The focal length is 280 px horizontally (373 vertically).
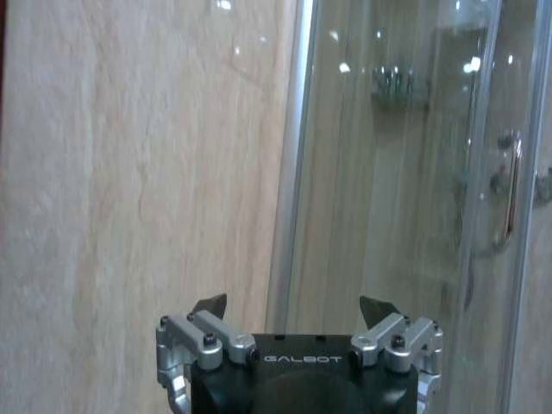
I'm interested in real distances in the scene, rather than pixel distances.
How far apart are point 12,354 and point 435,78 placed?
72.0 cm

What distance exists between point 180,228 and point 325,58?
0.454m

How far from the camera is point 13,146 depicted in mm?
282

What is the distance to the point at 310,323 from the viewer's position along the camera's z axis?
26.16 inches

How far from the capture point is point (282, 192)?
2.223 ft

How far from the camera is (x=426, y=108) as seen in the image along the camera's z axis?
560mm

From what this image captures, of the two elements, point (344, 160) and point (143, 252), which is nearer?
point (143, 252)

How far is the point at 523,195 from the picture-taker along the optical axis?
19.36 inches

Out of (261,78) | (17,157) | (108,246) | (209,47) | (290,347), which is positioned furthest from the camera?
(261,78)

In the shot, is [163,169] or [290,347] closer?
[290,347]

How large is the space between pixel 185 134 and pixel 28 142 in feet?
0.633

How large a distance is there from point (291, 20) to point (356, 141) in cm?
25.5

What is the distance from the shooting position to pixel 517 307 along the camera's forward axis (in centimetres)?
49.3

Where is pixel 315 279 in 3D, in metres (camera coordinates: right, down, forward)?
(0.083, 0.123, 0.664)

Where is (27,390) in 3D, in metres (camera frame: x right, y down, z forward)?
(-0.284, 0.151, 0.313)

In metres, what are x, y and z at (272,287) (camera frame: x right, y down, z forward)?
(-0.017, 0.141, 0.686)

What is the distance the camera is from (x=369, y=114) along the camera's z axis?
0.618m

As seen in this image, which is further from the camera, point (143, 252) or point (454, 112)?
point (454, 112)

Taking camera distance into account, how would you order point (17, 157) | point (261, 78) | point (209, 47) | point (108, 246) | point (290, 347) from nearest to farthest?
point (290, 347), point (17, 157), point (108, 246), point (209, 47), point (261, 78)

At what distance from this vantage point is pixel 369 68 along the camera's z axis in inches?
24.52

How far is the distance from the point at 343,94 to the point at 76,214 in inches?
21.44

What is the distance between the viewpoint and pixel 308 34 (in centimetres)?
65.9

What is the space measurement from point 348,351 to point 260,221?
1.635 feet
